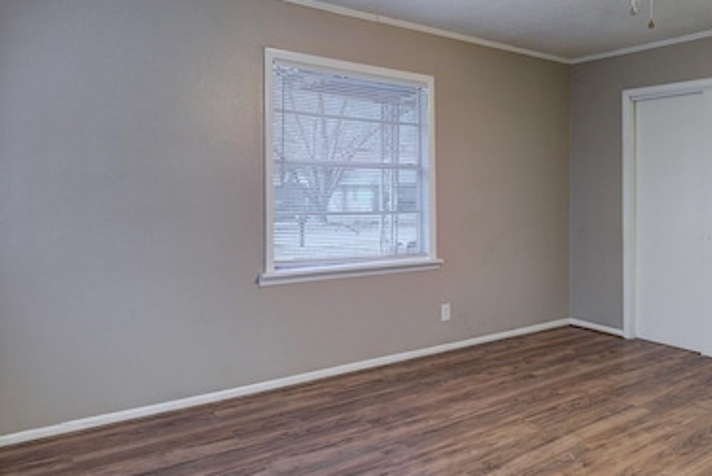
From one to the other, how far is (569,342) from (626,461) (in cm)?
213

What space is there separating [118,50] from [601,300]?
4.28m

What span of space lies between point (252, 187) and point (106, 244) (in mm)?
872

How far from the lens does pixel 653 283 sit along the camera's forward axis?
4753 millimetres

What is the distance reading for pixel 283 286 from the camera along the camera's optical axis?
12.6 ft

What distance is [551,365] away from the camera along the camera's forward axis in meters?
4.21

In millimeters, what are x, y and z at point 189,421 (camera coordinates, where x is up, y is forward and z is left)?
(-999, 3409, 901)

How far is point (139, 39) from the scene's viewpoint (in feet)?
10.9

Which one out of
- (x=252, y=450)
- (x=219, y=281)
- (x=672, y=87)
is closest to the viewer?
(x=252, y=450)

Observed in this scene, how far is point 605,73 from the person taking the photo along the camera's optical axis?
4.92 m

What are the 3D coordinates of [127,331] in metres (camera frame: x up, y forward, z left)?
(-0.50, 3.39, 1.23)

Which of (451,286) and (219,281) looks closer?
(219,281)

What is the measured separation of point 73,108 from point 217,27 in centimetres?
94

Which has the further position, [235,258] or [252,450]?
[235,258]

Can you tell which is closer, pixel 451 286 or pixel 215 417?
pixel 215 417

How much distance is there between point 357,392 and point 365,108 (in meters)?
1.95

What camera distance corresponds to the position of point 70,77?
3144mm

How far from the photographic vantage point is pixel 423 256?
4.47 metres

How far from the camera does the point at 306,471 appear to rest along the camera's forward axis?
281 centimetres

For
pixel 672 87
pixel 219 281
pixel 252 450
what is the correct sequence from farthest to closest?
pixel 672 87 > pixel 219 281 > pixel 252 450

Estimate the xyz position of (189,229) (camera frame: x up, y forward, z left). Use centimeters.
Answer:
(6, 351, 95)

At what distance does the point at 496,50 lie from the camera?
472 cm

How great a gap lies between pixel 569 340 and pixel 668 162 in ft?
5.65
